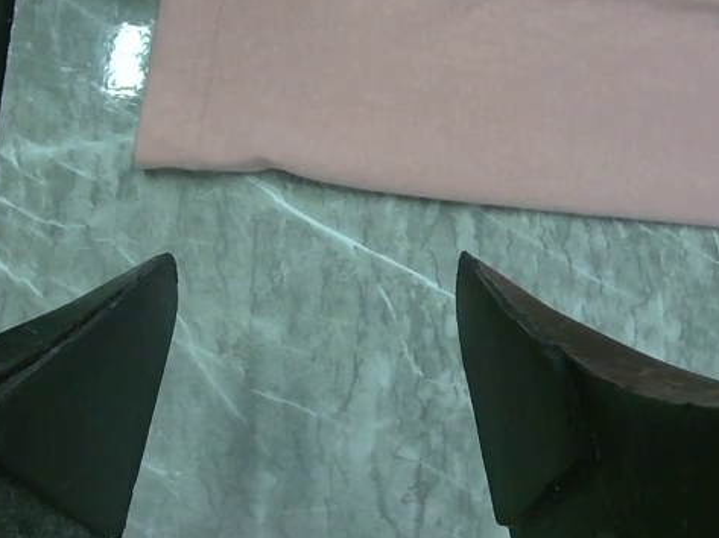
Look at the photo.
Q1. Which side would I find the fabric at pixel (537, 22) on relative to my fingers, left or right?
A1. right

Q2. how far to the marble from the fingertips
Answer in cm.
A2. 14.6 cm

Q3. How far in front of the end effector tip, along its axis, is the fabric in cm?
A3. 16.1 cm

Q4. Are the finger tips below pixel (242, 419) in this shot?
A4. no

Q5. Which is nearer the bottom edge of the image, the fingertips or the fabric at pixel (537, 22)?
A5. the fingertips

